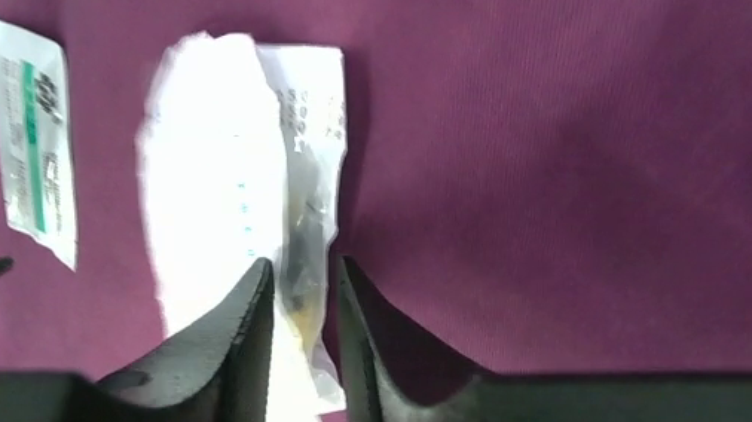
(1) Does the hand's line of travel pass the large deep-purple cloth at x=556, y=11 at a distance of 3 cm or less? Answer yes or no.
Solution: No.
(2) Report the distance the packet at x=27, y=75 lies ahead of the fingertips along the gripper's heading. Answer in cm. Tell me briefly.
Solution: About 9.0 cm.
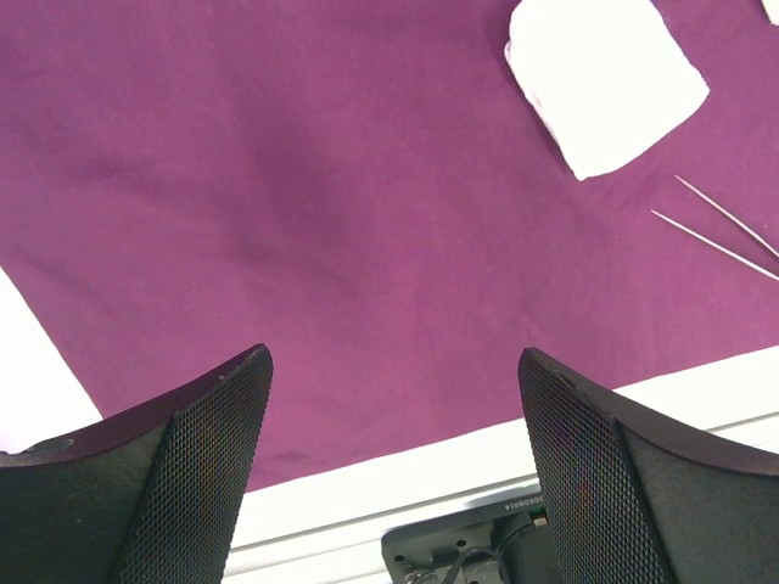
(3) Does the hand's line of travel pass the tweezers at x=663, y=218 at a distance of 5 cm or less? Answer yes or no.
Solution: No.
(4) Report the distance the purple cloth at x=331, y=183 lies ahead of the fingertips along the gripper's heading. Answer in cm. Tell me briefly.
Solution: About 9.2 cm.
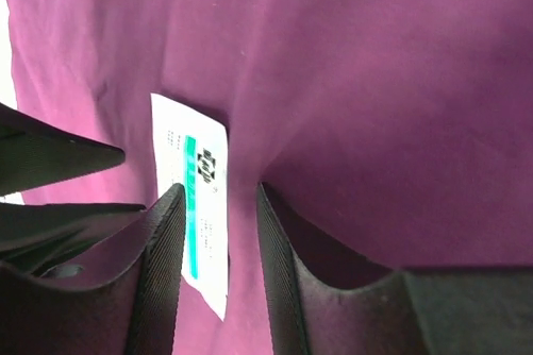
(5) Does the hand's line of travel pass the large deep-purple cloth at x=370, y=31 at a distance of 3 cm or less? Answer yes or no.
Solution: No.
